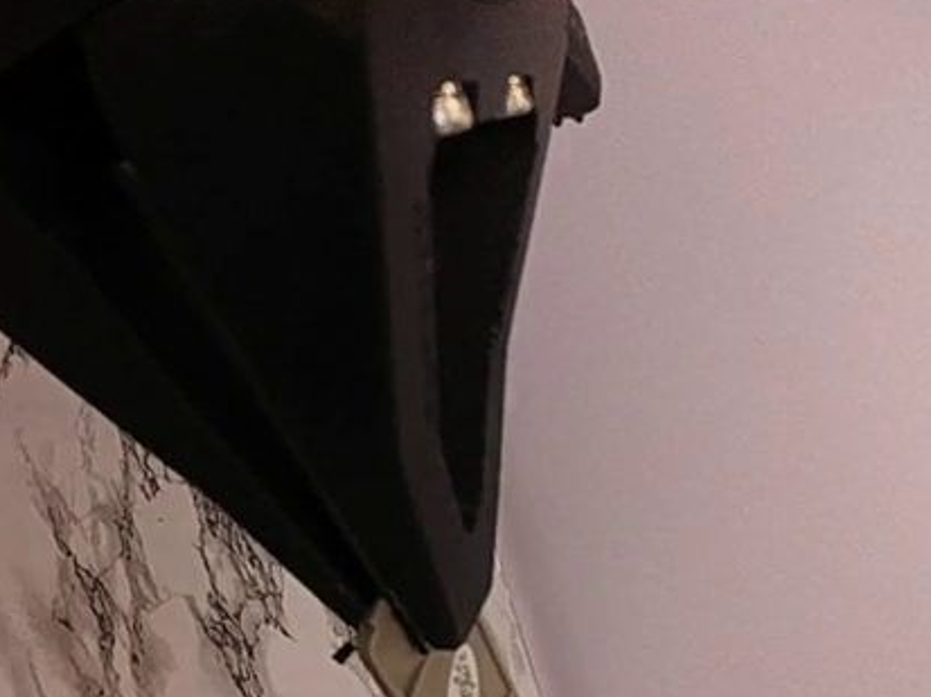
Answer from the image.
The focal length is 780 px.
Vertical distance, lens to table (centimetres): 26.7
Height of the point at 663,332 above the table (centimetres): 18.8
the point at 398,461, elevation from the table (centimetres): 23.4
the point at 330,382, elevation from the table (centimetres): 23.5
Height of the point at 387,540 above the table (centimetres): 22.7
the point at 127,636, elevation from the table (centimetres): 0.0
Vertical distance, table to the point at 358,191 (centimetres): 24.8
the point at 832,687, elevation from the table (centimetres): 23.0
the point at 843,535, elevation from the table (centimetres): 27.1
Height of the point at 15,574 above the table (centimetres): 0.0
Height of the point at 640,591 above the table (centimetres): 9.8
